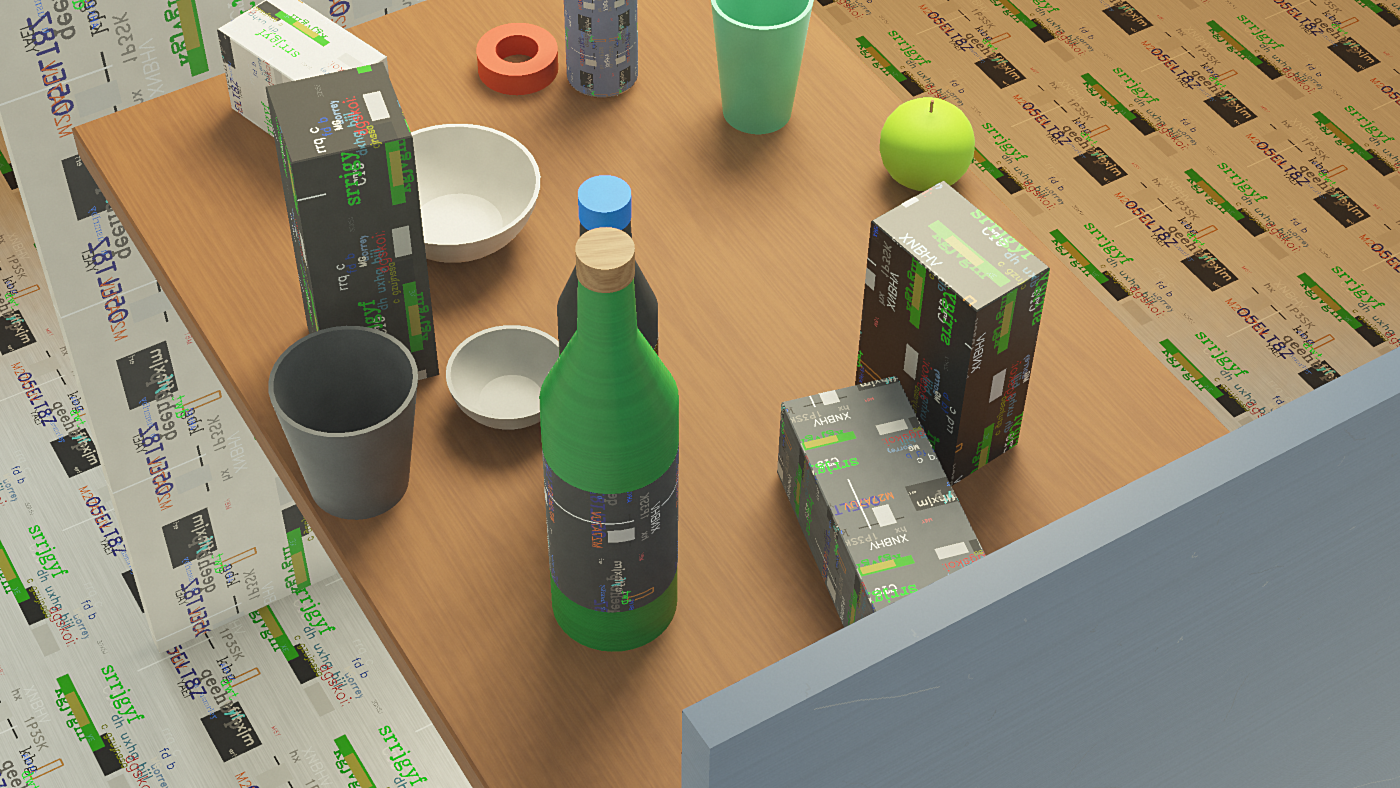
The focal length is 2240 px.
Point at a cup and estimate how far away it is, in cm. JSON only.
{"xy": [344, 400], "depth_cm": 140.7}
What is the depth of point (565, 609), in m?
1.321
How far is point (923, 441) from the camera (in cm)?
135.2
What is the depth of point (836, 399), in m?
1.373
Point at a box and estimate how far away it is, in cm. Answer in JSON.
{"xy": [952, 323], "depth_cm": 132.3}
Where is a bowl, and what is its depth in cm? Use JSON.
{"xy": [472, 190], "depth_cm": 158.1}
